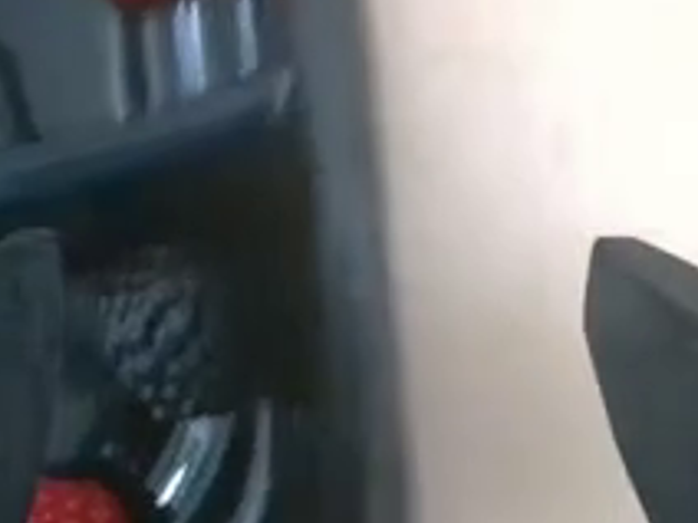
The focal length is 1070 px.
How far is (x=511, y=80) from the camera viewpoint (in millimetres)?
171

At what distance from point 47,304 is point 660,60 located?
0.109 m

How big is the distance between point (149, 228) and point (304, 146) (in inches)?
1.17

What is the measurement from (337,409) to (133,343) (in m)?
0.041

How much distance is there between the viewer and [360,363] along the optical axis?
0.131 meters

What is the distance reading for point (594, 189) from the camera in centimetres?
16.8

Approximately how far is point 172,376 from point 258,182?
0.033 metres

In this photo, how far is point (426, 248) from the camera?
0.170 m

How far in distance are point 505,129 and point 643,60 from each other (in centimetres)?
2.4

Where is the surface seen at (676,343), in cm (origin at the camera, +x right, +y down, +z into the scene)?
(2.7, 0.6, 9.3)

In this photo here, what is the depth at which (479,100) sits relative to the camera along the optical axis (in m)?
0.171

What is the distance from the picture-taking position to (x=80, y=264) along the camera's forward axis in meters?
0.154

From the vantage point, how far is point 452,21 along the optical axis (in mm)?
173

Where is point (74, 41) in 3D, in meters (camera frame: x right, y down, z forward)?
(-0.048, -0.038, 0.177)

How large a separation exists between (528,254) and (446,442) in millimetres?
31

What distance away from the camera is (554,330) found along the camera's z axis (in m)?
0.167

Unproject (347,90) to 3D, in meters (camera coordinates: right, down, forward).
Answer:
(0.000, -0.022, 0.136)

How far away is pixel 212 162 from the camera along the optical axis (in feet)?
0.462
